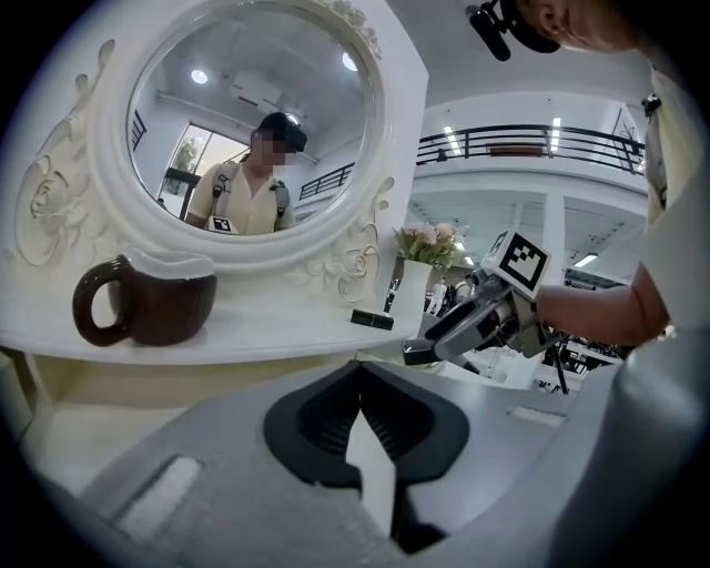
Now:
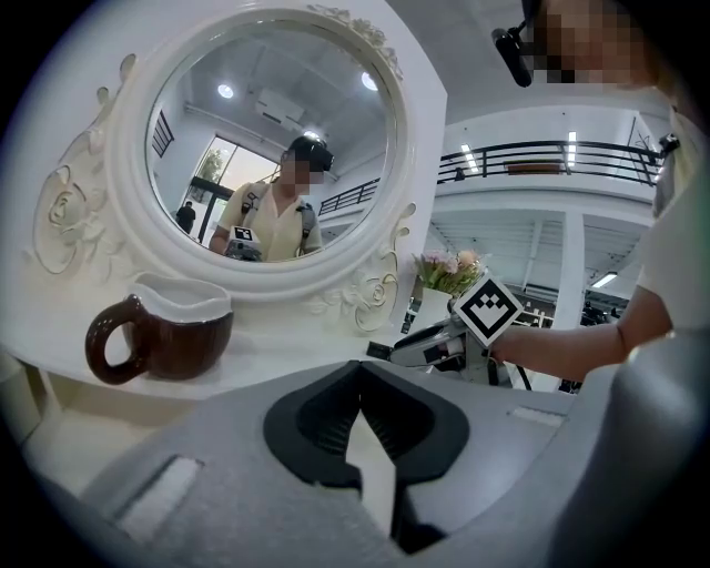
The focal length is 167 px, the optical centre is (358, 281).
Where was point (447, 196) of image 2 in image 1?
[428, 177]
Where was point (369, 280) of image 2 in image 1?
[350, 251]
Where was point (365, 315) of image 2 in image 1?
[348, 286]
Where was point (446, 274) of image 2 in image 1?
[426, 246]
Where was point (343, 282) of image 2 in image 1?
[324, 253]
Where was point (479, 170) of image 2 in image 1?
[461, 151]
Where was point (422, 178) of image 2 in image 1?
[400, 154]
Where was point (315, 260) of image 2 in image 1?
[295, 231]
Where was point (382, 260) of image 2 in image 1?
[362, 232]
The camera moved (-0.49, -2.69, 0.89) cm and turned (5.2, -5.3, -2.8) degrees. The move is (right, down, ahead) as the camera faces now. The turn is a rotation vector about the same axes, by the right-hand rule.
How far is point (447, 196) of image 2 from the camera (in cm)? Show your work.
Same point in image 1: (428, 177)
Lens distortion: too large to triangulate
Depth ≈ 231.6 cm
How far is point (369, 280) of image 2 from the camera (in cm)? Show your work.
Same point in image 1: (350, 251)
Lens distortion: small
With the camera's turn undone = (350, 251) rotated by (-5.2, 5.3, 2.8) degrees = (367, 266)
Disparity in y = 266 - 280 = -14 px
Pixels from centre = 266 - 281 = -15 px
Depth = (focal length × move down - pixels from centre × move ahead) / disparity = (167 × (-2.69) - (-15) × 0.89) / (-14) = (-449.23 - (-13.35)) / (-14) = -435.88 / (-14) = 31.1 cm
